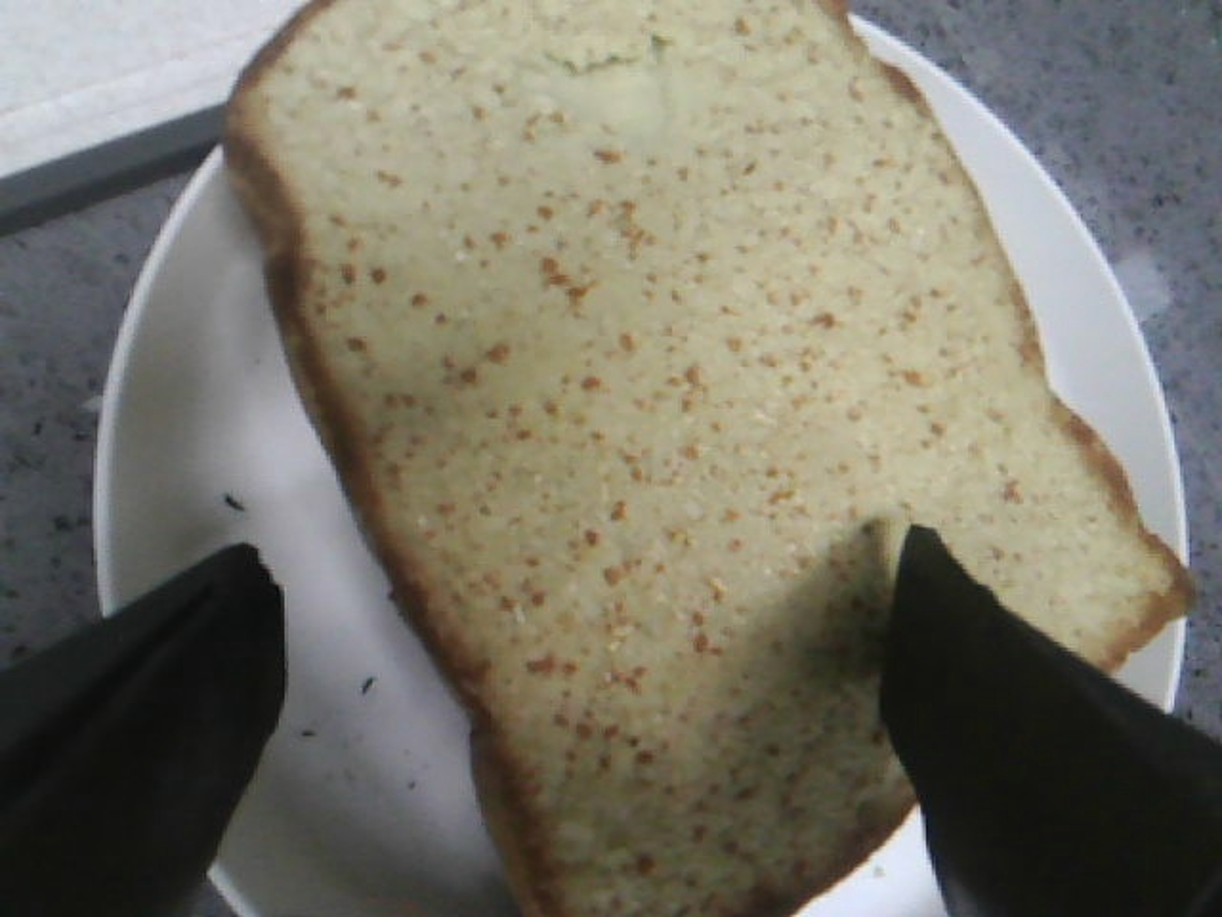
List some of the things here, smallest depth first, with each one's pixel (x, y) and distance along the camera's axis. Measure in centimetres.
1. toasted bread slice: [629, 342]; 12.3 cm
2. white plate: [361, 803]; 13.7 cm

